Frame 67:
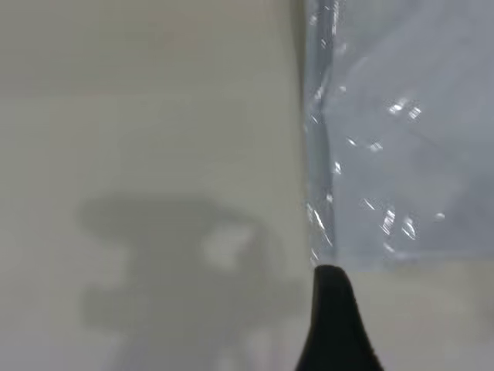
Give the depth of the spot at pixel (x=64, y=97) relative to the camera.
approximately 0.347 m

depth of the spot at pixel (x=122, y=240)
approximately 0.344 m

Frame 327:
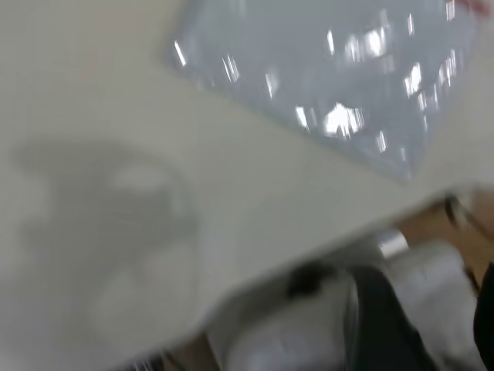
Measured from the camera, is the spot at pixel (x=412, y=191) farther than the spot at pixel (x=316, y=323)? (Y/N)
N

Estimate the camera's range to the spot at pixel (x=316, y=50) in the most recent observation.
approximately 0.521 m

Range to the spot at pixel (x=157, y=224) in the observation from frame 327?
approximately 0.481 m

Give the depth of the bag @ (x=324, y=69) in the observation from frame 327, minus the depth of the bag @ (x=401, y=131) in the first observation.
0.140 m

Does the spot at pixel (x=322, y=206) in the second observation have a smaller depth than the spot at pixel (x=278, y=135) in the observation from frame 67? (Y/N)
N

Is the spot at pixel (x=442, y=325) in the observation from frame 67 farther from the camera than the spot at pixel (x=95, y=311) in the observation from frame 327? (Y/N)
N

